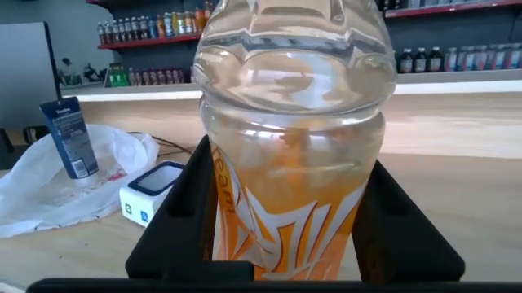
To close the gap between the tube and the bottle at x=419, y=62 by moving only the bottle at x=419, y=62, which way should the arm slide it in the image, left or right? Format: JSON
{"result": "left"}
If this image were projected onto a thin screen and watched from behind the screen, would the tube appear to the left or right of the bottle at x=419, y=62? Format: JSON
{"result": "right"}
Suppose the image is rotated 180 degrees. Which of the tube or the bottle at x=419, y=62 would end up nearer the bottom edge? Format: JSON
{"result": "the bottle"}
